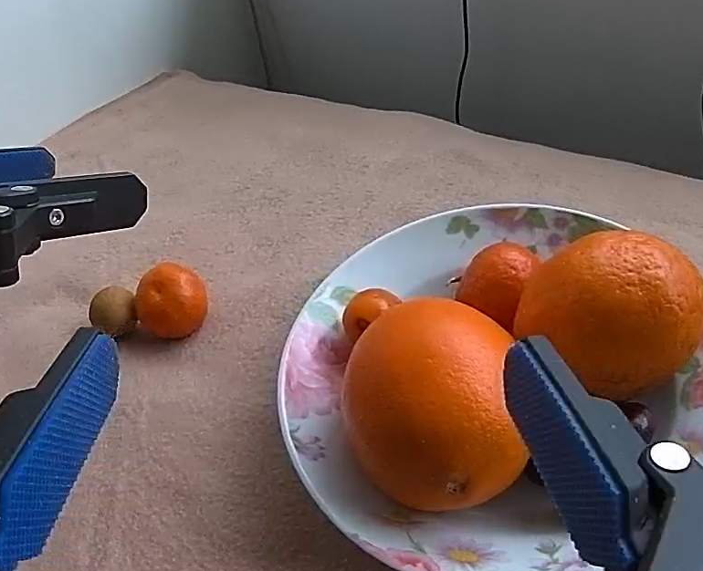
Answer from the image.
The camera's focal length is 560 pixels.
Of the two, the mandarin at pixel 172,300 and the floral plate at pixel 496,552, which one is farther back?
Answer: The mandarin
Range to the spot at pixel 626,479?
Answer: About 2.9 inches
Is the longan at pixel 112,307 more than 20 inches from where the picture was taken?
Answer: No
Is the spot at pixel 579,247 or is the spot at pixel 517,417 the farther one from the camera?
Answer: The spot at pixel 579,247
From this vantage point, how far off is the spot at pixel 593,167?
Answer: About 12.8 inches
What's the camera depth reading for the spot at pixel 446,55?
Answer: About 19.0 inches
